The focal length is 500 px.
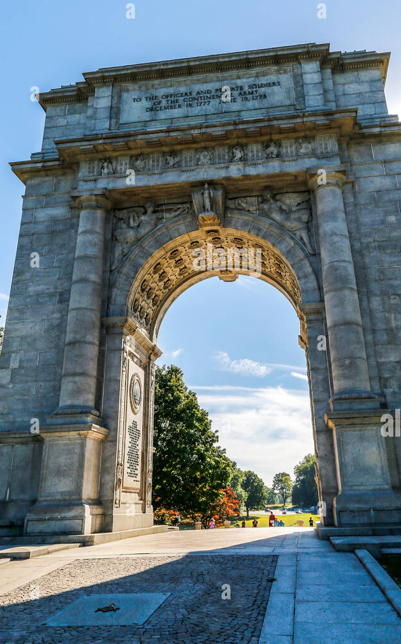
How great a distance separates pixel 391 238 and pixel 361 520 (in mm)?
9557

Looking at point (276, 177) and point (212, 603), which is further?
point (276, 177)

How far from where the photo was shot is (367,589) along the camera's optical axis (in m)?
7.72

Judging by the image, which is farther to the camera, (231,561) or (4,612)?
(231,561)

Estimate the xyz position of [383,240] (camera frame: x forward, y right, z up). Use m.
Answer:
(17.39, 6.51, 2.92)

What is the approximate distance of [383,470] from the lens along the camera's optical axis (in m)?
13.5

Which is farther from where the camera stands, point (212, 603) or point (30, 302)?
point (30, 302)

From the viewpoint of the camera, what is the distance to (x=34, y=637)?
6310 millimetres

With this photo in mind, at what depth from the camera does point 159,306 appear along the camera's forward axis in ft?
74.3

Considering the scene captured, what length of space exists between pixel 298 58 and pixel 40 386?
16.2 m

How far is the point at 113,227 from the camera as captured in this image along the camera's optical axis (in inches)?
786

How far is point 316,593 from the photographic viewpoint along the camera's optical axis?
7.51 meters

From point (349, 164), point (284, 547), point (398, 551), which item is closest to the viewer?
point (398, 551)

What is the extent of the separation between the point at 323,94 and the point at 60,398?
49.3 feet

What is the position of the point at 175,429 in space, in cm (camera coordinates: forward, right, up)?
(4047, -193, -844)

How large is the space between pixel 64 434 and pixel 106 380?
2.77 meters

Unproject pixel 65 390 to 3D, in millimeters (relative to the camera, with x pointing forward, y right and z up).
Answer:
(16841, -4404, -2215)

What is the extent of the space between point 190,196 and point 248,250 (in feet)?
10.8

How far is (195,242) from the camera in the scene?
66.3 ft

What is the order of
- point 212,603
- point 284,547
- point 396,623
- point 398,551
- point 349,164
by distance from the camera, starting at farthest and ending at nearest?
point 349,164 → point 284,547 → point 398,551 → point 212,603 → point 396,623

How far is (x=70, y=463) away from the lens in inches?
614

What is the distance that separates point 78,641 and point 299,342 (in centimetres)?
1594

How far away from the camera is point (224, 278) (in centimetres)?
2267
